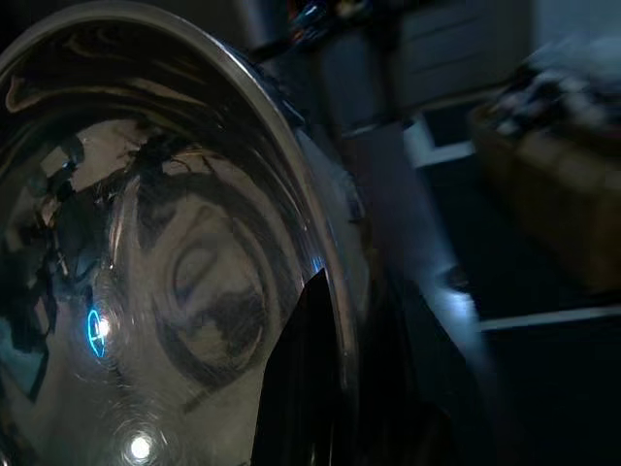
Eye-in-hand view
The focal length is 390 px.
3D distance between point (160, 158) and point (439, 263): 282 mm
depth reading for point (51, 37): 94 mm
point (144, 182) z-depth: 136 mm
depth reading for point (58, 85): 117 mm
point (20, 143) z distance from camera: 134 mm
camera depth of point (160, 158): 131 mm
